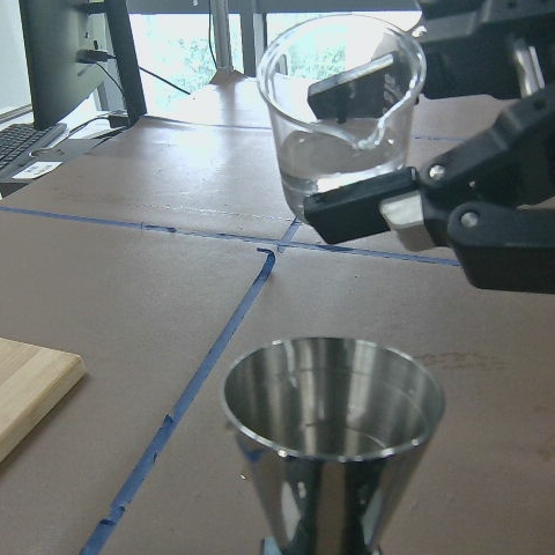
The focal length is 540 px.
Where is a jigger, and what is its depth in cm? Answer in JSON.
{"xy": [334, 428], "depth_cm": 20.4}
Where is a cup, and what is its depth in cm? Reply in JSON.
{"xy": [339, 116], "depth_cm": 17.3}
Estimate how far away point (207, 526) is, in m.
0.303
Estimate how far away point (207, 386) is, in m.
0.398
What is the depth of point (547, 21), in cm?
16.4
